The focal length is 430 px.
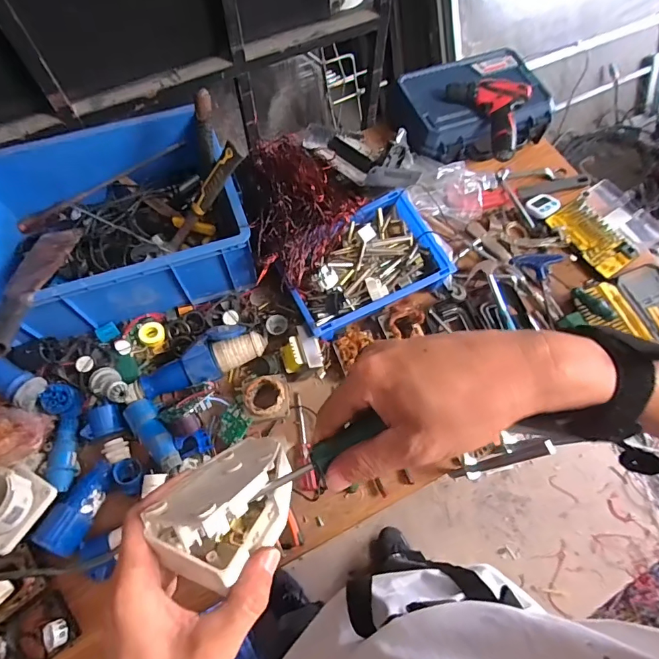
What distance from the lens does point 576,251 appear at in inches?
38.74

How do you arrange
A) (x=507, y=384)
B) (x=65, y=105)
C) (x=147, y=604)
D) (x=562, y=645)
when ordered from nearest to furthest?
(x=507, y=384) < (x=147, y=604) < (x=562, y=645) < (x=65, y=105)

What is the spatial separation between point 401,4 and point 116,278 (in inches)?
66.04

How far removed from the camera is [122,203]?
90.4 centimetres

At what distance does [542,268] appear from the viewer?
3.074 feet

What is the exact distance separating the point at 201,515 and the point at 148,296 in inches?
27.73

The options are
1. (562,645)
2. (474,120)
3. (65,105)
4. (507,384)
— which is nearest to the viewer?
(507,384)

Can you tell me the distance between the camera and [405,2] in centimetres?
169.3

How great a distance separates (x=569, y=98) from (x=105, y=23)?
6.735ft

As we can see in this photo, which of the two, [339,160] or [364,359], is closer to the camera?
[364,359]

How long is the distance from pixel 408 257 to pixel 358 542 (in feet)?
3.107

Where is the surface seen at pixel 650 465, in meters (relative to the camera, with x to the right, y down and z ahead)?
(0.224, 0.095, 0.300)

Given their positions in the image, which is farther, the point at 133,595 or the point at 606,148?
the point at 606,148

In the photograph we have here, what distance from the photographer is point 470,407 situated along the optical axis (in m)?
0.208

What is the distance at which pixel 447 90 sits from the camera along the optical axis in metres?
1.009

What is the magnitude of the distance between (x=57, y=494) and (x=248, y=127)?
2.918 ft

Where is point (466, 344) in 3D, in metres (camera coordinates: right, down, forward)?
(0.071, 0.008, 0.223)

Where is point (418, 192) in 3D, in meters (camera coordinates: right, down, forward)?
(0.204, -0.314, 0.988)

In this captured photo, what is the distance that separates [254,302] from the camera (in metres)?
0.906

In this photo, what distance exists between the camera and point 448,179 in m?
1.007

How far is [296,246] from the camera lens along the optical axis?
80.9 centimetres

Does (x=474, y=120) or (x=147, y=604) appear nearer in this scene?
(x=147, y=604)

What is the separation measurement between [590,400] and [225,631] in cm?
21.7
